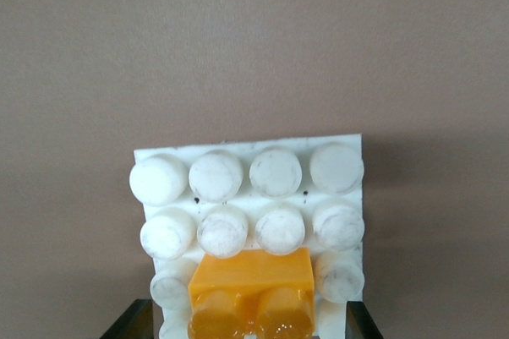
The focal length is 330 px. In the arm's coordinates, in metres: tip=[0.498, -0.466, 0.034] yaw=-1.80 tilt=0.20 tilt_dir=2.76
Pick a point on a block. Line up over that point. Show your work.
Block: pixel (252, 303)
Where the gripper would land: (250, 308)
Offset right in the image ≈ 0.001 m
Offset up in the image ≈ 0.003 m
Image right, in the arm's axes = (cos(yaw), sin(yaw)) = (cos(-1.80), sin(-1.80)) = (-0.227, -0.974)
Image up, in the arm's axes = (-sin(yaw), cos(yaw)) = (0.974, -0.227)
Move = offset right × image right + offset up × image up = 0.001 × (-0.227, -0.974) + 0.003 × (0.974, -0.227) = (0.003, -0.002) m
New position = tip + move = (0.498, -0.466) + (0.003, -0.002) = (0.501, -0.468) m
Distance to move = √(0.003² + (-0.002)²) = 0.004 m
Lined up to begin with (within 0.02 m)? 0.004 < 0.02, so yes
